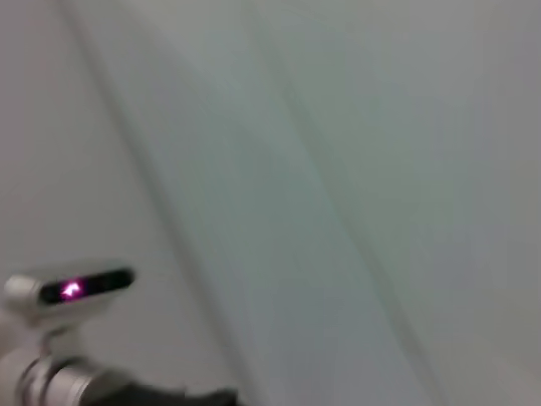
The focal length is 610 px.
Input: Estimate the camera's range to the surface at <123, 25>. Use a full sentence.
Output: The range from the camera to the surface at <123, 25> is 84.6 centimetres.
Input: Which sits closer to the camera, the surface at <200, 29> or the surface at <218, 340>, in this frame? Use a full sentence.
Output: Between the surface at <200, 29> and the surface at <218, 340>, the one that comes first in depth is the surface at <200, 29>.
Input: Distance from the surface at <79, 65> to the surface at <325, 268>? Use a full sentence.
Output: A string stretched from the surface at <325, 268> to the surface at <79, 65> would measure 48.9 centimetres.
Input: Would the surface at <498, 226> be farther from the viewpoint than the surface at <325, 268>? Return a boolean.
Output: False
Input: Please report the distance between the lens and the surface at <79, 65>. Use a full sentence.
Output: The camera sees the surface at <79, 65> at a depth of 93.3 centimetres.
